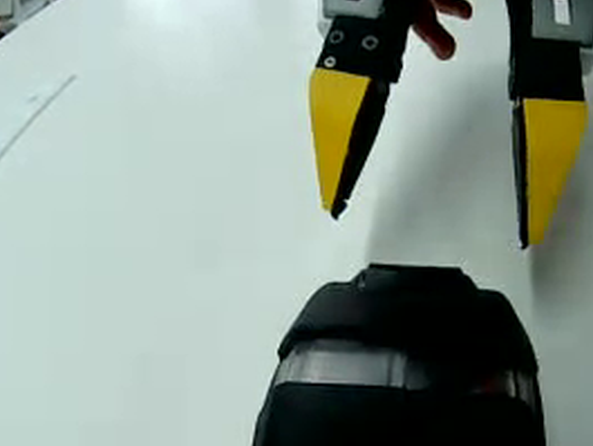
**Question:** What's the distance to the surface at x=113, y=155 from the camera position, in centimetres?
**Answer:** About 30.9 cm.

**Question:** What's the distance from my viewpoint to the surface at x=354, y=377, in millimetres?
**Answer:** About 62 mm.

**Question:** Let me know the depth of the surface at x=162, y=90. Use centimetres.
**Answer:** About 36.5 cm.

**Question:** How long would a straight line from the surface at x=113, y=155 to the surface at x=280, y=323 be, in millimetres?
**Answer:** About 197 mm.

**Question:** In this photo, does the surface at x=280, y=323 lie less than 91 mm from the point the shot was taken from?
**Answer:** No.

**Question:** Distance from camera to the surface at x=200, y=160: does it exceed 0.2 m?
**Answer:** Yes.

